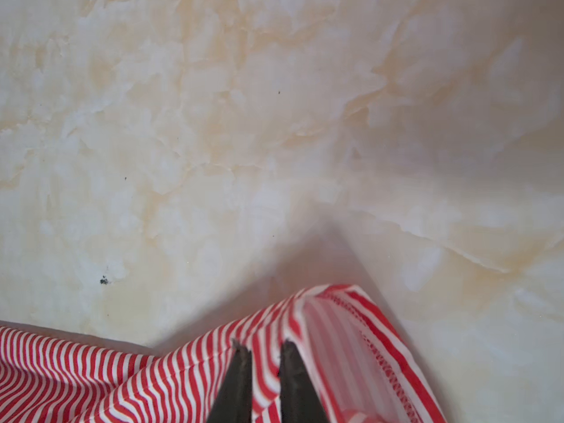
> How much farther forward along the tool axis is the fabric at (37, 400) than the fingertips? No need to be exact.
The fabric at (37, 400) is 89 mm ahead.
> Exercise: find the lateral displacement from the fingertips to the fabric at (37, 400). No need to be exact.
Roughly 195 mm left.
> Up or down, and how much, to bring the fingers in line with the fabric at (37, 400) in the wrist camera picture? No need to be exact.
Offset is 171 mm down.
